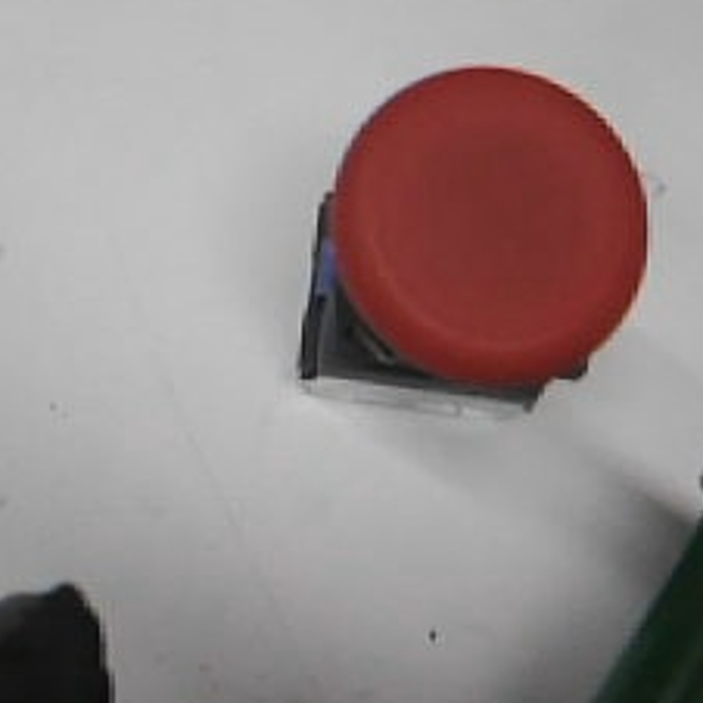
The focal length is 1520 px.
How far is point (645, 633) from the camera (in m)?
0.189
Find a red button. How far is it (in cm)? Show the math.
Pixel: (486, 213)
Endpoints: (488, 69), (488, 384)
Apparent size = 384 − 69 = 315 px
Physical size ≈ 3.8 cm
Distance = focal length × physical size / apparent size = 1520 × 3.8 / 315 = 18.3 cm
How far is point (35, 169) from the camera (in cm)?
24.0
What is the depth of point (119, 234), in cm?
24.1
